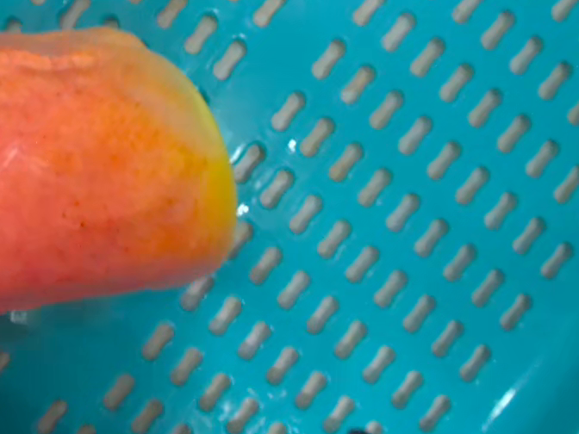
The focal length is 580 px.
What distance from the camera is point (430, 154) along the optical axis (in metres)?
0.15

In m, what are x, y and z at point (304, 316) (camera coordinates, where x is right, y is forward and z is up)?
(0.002, 0.150, -0.022)

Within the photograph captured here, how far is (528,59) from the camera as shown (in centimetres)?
15.2

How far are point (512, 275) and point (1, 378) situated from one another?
12.7 centimetres

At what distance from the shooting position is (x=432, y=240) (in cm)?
15.4

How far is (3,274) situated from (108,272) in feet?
0.06

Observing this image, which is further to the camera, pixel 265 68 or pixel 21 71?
pixel 265 68

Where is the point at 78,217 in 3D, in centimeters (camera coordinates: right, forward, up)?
(-3.5, 9.2, 0.0)

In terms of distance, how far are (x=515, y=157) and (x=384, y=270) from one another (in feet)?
0.13

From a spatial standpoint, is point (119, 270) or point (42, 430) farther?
point (42, 430)

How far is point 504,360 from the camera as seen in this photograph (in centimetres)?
16.3

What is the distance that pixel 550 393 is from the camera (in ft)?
0.53

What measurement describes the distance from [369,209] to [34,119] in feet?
0.28

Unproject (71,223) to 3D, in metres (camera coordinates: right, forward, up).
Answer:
(-0.037, 0.092, -0.001)

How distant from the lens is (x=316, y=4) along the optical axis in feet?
0.45

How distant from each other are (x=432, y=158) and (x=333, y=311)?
4.2 centimetres

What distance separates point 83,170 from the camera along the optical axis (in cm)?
9.0

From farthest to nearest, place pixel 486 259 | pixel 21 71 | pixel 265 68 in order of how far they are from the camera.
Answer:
pixel 486 259 → pixel 265 68 → pixel 21 71

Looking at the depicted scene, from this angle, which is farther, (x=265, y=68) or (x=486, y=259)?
(x=486, y=259)

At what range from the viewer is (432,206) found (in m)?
0.15

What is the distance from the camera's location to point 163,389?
145mm

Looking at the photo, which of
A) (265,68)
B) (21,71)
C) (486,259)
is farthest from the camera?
(486,259)

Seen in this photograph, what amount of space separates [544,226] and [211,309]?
0.270ft
